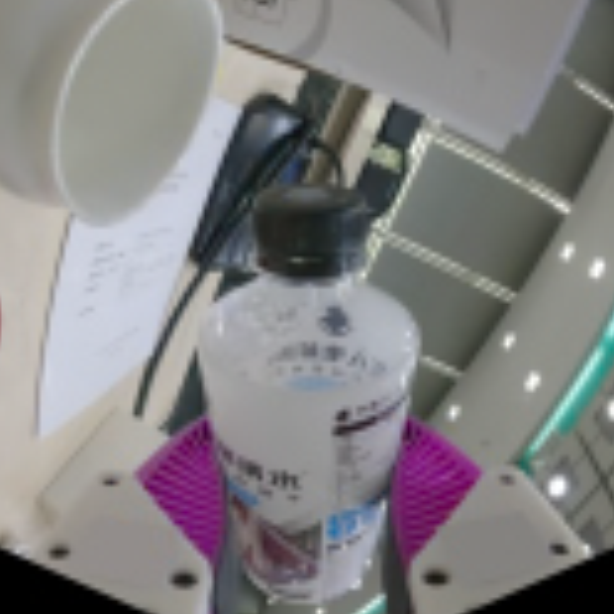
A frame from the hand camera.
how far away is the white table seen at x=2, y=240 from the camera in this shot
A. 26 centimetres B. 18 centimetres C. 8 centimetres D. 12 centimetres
B
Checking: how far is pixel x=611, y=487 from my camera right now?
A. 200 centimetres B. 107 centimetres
A
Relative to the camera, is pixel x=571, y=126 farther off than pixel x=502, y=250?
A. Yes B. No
B
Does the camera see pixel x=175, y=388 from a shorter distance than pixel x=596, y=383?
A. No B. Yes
B
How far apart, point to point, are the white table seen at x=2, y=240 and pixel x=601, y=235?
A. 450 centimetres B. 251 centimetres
A
